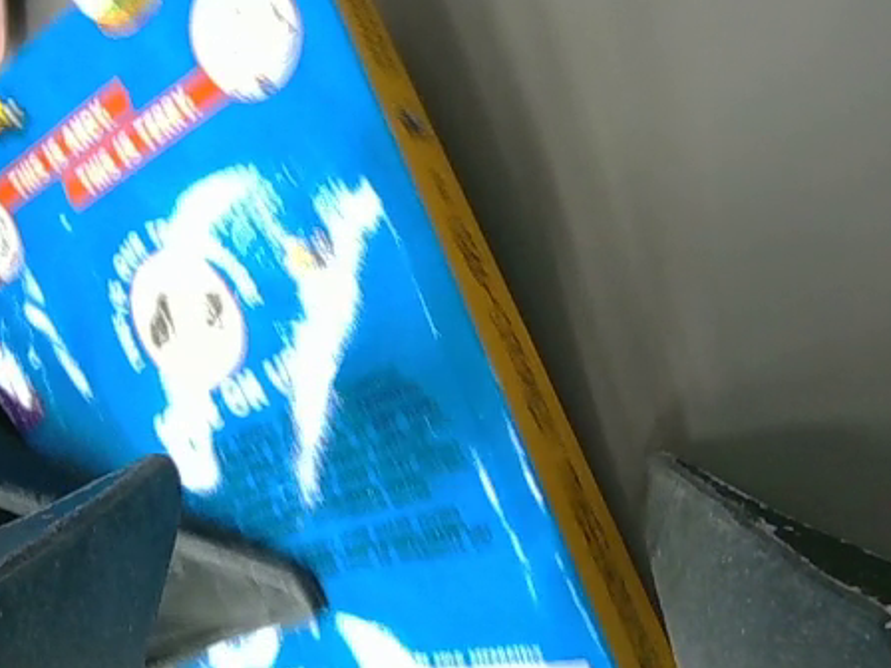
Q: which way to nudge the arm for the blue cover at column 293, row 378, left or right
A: left
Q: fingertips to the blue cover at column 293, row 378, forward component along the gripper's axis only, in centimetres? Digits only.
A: 2.1
